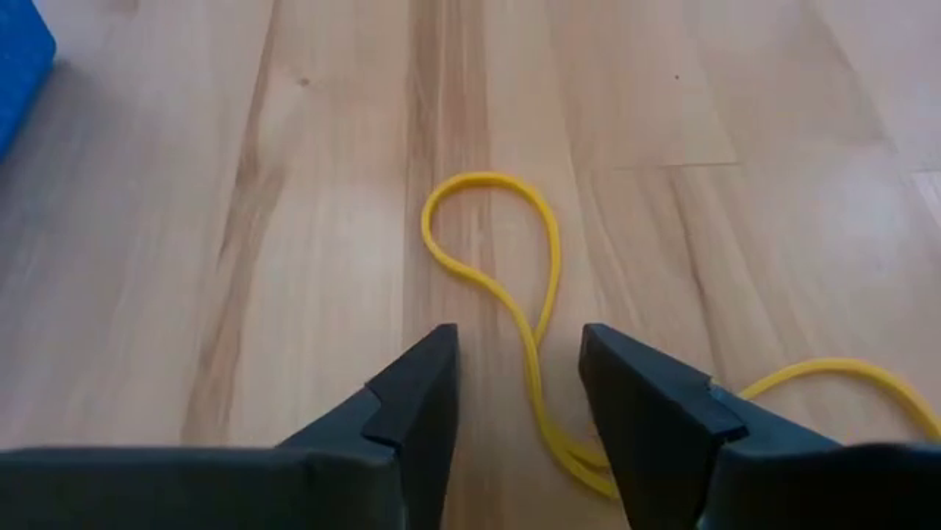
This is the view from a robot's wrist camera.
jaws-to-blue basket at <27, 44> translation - Left: 140 mm; up: 70 mm; forward: 55 mm
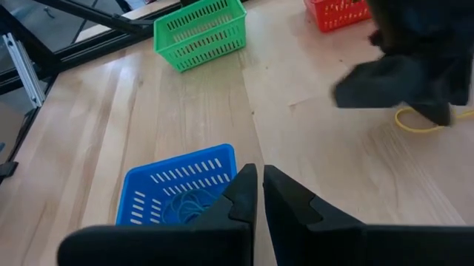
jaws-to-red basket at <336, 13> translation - Right: 127 mm; up: 96 mm; forward: 277 mm
